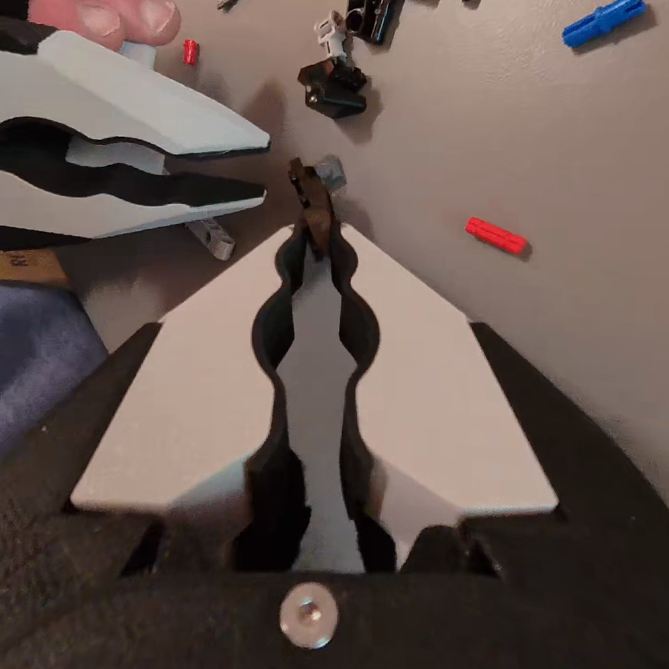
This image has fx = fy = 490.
The scene depth at the point at 199,198 is 0.153m.
Along the camera's viewing axis, the point at 441,116 is 0.134m out.
Measured from the camera, the point at 522,599 is 0.056m away.
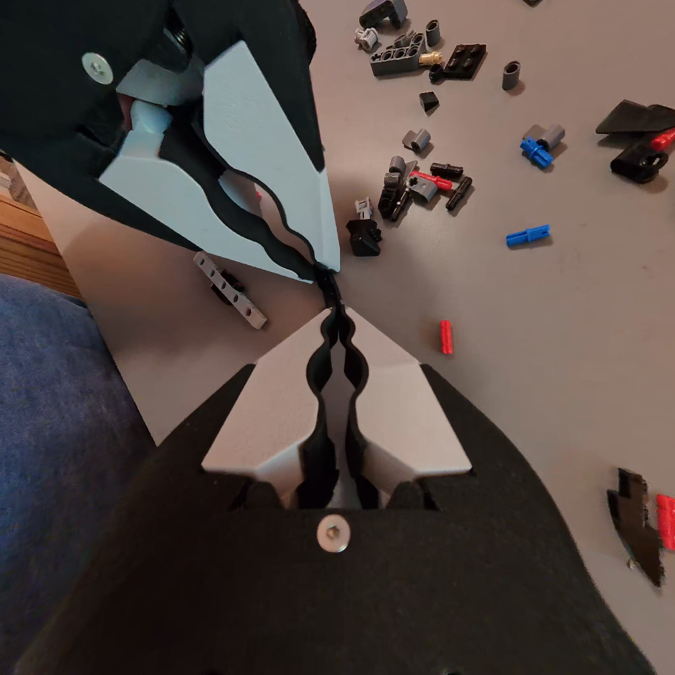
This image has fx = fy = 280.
The scene depth at the point at 273,351 is 0.100m.
Along the camera's viewing axis, the point at 237,18 is 0.068m out.
Measured from the camera, the point at 192,319 is 0.211m away.
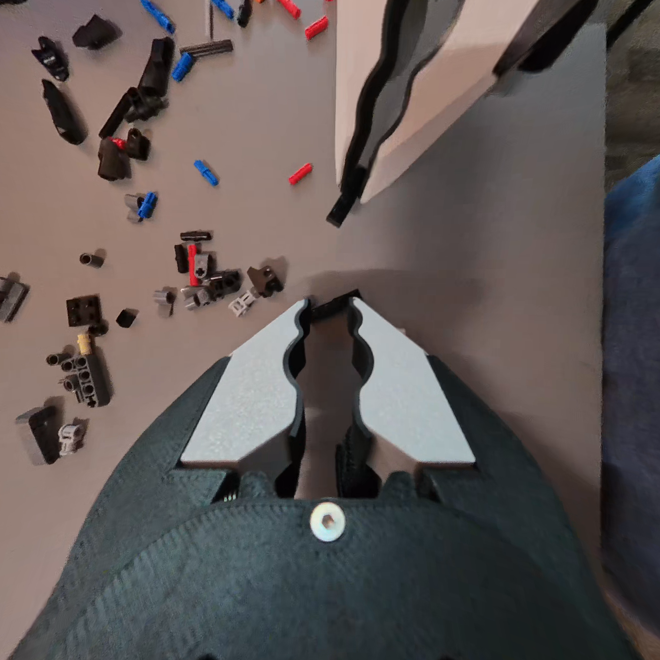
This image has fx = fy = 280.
The scene depth at the point at 47,220 is 0.167m.
Along the camera's viewing axis, the point at 45,350 is 0.163m out.
Measured from the camera, the point at 333,34 is 0.171m away.
